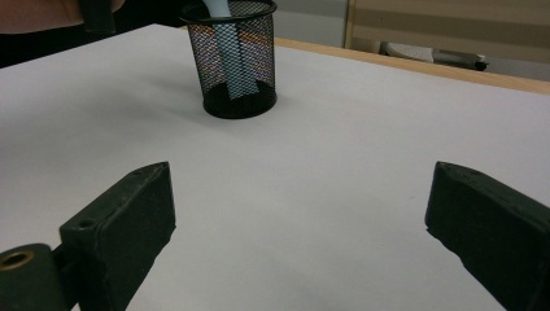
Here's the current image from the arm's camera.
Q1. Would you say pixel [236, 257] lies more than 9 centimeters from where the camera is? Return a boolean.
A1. True

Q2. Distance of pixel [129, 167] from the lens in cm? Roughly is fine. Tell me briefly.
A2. Along the camera's viewing axis, pixel [129, 167] is 24 centimeters out.

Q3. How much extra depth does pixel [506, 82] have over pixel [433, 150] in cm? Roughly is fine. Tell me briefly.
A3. Relative to pixel [433, 150], pixel [506, 82] is further back by 12 centimeters.

